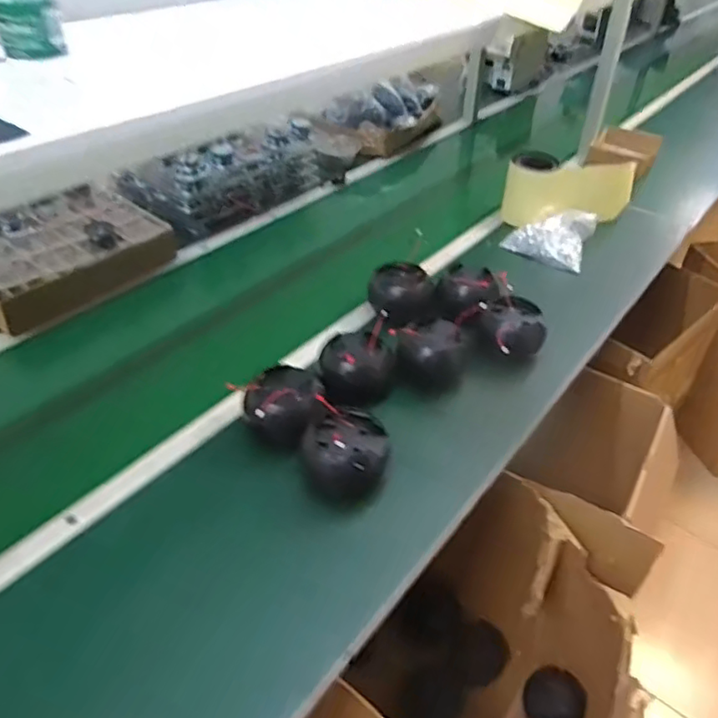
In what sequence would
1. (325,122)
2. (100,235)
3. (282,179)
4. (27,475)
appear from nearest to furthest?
(27,475), (100,235), (282,179), (325,122)

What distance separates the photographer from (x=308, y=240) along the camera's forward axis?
177.7 cm

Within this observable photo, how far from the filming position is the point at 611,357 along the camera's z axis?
1475mm

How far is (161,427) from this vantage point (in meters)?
1.245

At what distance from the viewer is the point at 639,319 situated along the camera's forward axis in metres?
1.750

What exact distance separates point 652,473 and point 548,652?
0.473m

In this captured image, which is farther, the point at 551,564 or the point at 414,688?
the point at 414,688

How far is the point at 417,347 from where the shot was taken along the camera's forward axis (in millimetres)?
1078

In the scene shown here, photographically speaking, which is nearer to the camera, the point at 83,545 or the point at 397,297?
the point at 83,545

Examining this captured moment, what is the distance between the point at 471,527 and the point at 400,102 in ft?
4.009

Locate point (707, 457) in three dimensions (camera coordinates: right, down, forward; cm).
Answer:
(104.2, 29.2, 178.1)

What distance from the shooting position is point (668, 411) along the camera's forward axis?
4.517 feet

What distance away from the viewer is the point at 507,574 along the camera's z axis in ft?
4.672

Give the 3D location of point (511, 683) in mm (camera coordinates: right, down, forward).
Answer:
(336, 705, 1359)

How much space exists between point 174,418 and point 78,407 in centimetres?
18.1

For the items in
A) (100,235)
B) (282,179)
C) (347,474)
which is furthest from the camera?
(282,179)

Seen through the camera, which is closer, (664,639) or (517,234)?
(517,234)

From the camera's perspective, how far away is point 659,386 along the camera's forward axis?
5.027 feet

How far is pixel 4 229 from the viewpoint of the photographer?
133.9 centimetres

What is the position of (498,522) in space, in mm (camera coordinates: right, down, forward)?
(330, 380, 1446)

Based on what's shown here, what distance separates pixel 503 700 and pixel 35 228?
141.8 centimetres

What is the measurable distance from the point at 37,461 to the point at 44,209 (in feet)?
1.928

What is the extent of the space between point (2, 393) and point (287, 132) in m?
0.871
